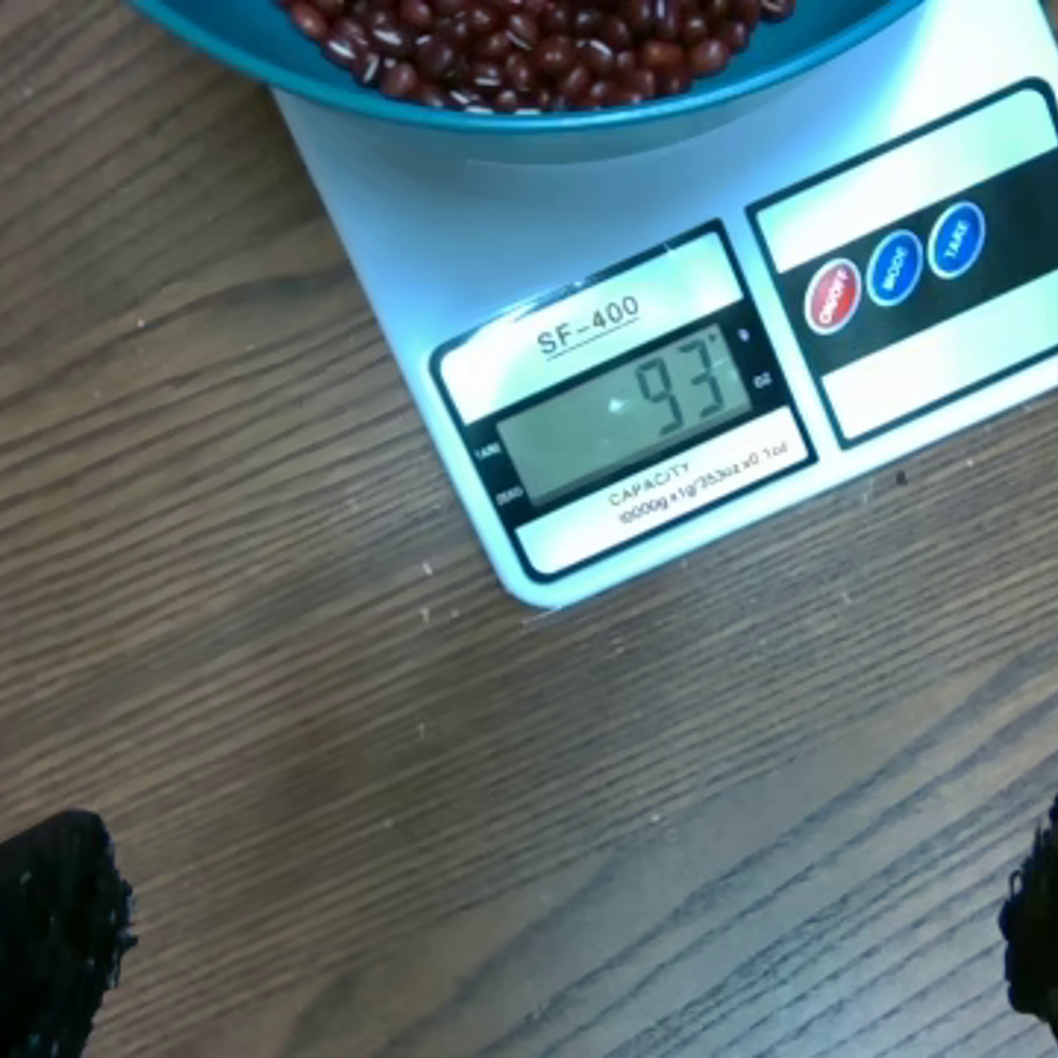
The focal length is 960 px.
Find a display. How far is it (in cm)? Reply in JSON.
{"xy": [648, 407], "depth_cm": 20.5}
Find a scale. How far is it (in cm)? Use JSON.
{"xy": [706, 318], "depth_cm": 20.3}
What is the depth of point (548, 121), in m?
0.14
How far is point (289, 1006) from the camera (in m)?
0.23
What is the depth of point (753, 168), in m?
0.20
